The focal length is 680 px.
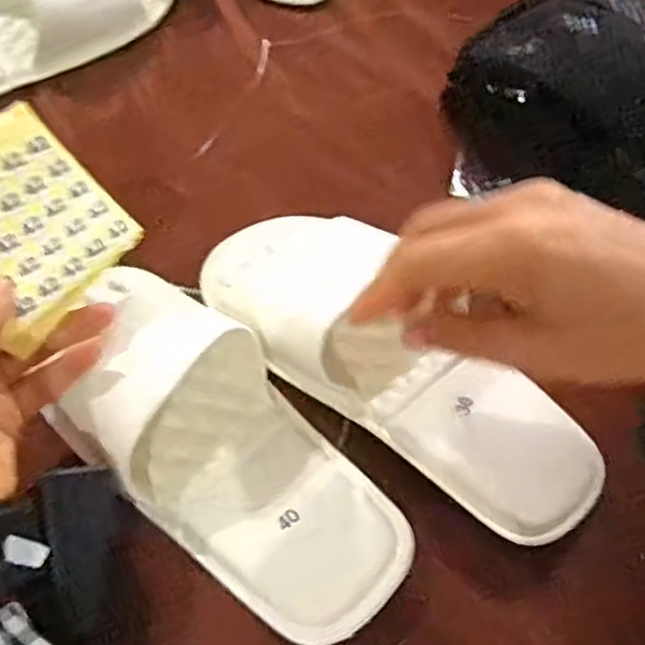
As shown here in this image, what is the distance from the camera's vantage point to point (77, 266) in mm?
329

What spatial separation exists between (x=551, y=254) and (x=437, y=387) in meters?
0.123

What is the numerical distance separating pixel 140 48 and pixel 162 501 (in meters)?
0.348

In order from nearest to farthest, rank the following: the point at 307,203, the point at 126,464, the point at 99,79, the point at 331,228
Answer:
the point at 126,464, the point at 331,228, the point at 307,203, the point at 99,79

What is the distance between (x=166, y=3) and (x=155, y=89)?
8.3 cm

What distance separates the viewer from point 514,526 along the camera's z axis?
0.310 metres

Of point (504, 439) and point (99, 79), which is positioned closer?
point (504, 439)

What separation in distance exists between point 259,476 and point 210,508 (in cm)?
2.8

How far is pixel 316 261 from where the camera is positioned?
38.8 centimetres

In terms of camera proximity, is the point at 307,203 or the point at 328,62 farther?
the point at 328,62

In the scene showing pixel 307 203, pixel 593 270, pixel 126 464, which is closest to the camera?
pixel 593 270

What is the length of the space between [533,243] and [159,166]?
0.967 ft

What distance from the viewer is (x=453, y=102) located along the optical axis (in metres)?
0.471

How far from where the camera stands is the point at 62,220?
1.095ft

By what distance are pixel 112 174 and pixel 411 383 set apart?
9.53 inches

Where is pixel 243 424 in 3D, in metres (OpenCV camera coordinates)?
(-0.040, 0.053, 0.347)

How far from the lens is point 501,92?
17.77 inches

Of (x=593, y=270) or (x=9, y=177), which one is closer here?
(x=593, y=270)

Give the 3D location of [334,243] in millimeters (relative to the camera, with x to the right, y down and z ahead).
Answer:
(7, -43, 392)

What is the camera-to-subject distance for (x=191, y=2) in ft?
1.782

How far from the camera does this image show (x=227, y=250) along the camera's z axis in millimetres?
409

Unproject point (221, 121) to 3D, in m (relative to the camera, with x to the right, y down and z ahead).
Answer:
(-0.068, -0.135, 0.482)

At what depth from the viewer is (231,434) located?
0.344 m
